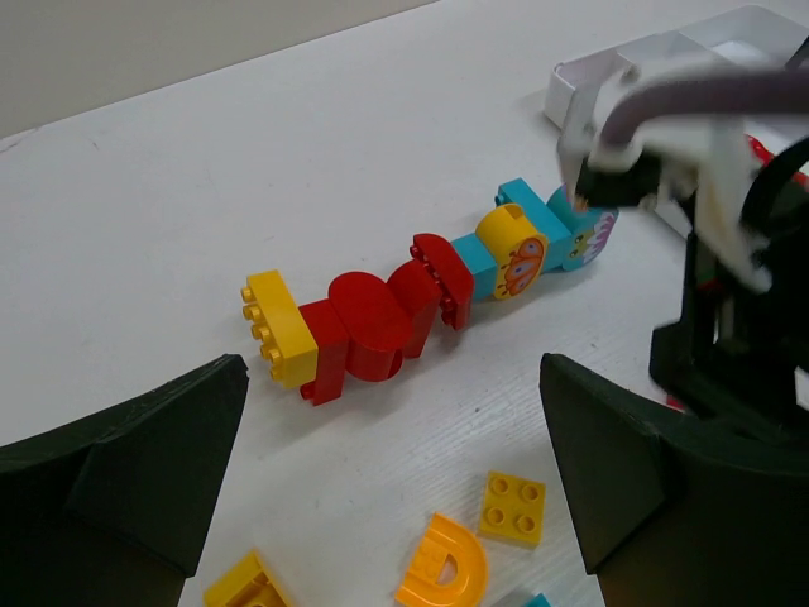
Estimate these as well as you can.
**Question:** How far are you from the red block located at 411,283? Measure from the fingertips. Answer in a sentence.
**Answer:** Measured from the fingertips, the red block located at 411,283 is 15.0 cm away.

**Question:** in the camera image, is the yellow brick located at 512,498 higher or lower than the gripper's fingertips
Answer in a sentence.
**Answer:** In the camera image, the yellow brick located at 512,498 appears lower than the gripper's fingertips.

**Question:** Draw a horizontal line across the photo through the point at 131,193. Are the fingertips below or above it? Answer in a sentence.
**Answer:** The fingertips appear below the point at 131,193 in the photo.

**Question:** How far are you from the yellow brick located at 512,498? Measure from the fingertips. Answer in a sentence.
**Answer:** Measured from the fingertips, the yellow brick located at 512,498 is 15.3 cm away.

